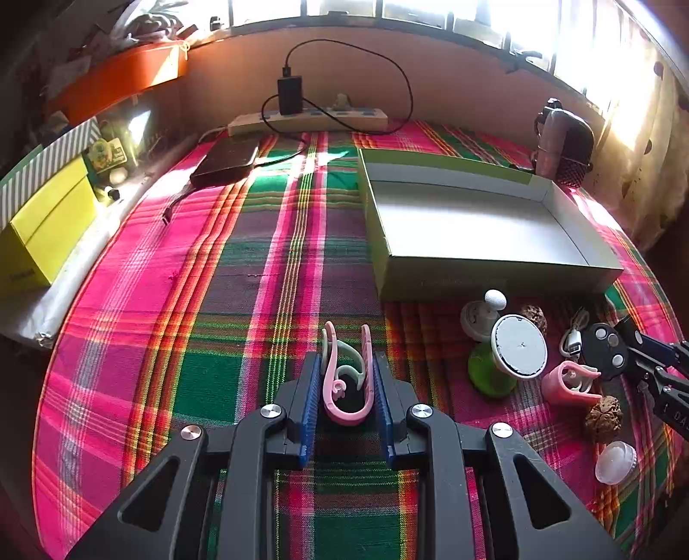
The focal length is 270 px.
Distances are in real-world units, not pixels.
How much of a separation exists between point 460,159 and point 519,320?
185mm

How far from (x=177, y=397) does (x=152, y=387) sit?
0.065 ft

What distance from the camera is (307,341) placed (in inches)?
5.43

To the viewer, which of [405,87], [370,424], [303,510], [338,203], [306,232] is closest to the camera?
[303,510]

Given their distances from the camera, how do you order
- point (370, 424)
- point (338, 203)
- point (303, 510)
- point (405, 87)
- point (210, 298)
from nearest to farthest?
point (303, 510) → point (370, 424) → point (210, 298) → point (338, 203) → point (405, 87)

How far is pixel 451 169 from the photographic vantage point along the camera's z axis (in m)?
0.230

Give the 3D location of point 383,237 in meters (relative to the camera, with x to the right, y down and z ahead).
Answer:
(0.021, -0.029, 0.136)

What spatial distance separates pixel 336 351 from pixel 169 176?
1.072ft

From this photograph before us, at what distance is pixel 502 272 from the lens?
0.136 metres

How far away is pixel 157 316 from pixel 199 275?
0.042m

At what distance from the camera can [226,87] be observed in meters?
0.360

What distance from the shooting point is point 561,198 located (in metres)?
0.218

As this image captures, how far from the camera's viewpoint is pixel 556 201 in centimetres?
22.7

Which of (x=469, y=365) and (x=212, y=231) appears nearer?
(x=469, y=365)

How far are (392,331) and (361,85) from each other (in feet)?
1.592

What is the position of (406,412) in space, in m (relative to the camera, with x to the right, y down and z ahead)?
(0.019, 0.037, 0.075)

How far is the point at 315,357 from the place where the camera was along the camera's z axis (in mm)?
109

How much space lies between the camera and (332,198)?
0.728ft

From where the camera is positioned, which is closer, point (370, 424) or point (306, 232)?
point (370, 424)

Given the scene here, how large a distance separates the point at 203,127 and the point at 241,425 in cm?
57.9

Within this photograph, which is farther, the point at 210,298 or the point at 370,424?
the point at 210,298

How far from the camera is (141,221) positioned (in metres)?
0.209

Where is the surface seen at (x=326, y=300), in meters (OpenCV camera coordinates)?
(-0.010, 0.005, 0.155)
